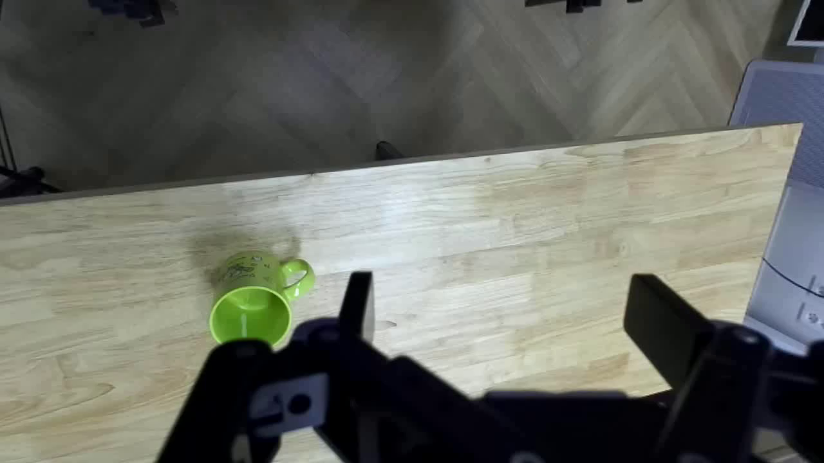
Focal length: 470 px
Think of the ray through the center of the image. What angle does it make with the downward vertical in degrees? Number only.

28

